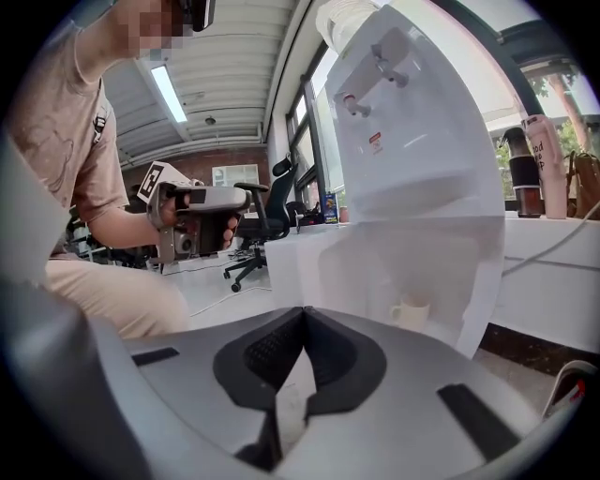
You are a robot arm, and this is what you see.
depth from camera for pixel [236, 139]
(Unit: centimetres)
Approximately 260.9 cm.
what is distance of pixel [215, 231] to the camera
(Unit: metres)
That's 0.204 m.
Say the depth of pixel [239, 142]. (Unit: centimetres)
277.8 cm from the camera.
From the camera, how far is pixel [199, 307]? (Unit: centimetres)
Somewhere near 75.1 cm.
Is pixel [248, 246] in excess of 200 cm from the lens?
no
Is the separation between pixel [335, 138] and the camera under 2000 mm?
yes
